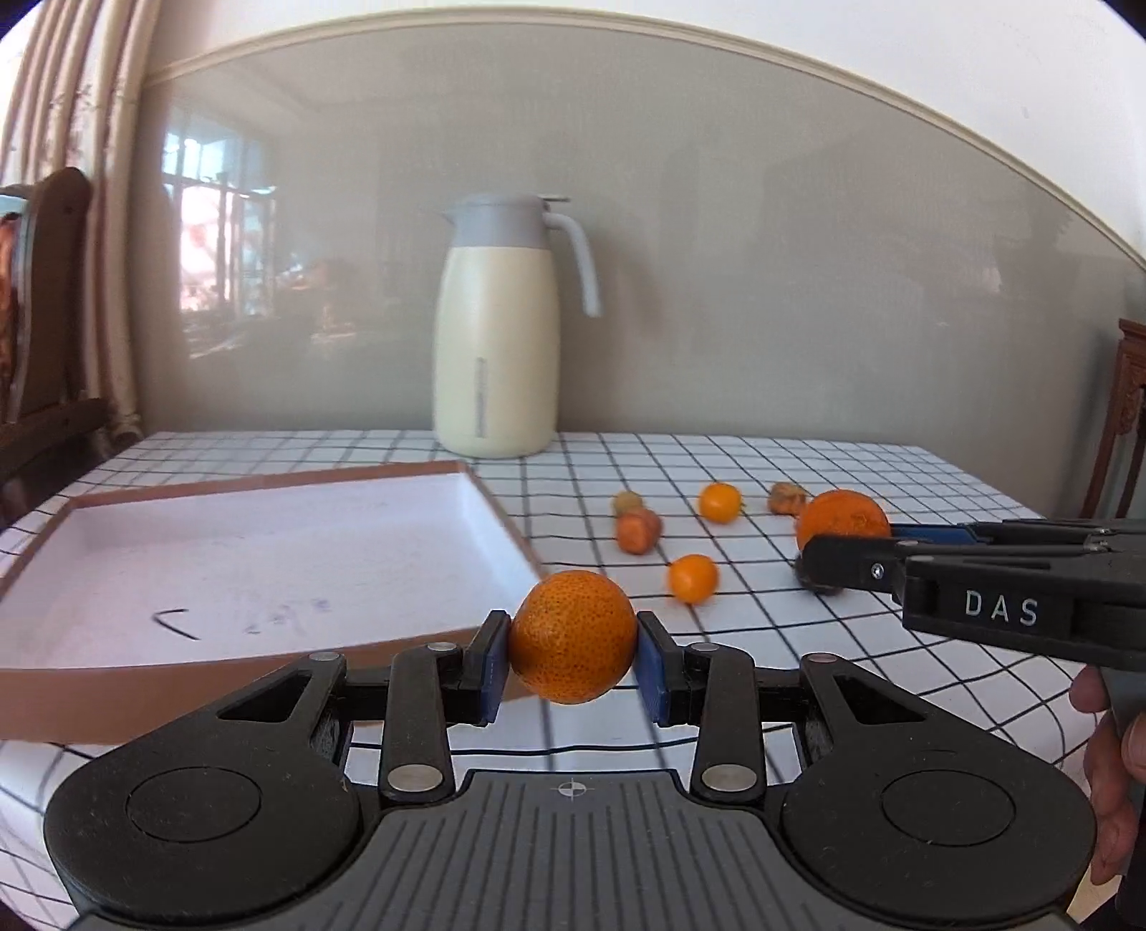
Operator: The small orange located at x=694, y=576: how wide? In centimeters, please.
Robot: about 3.1 centimeters
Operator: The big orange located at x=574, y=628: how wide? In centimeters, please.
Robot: about 3.2 centimeters
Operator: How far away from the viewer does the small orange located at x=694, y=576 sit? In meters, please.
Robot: about 0.309 meters
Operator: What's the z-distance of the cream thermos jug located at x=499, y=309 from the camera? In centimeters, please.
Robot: about 49.0 centimeters
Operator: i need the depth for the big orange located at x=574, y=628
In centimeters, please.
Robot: about 12.8 centimeters
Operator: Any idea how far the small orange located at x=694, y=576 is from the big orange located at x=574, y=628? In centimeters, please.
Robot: about 19.5 centimeters
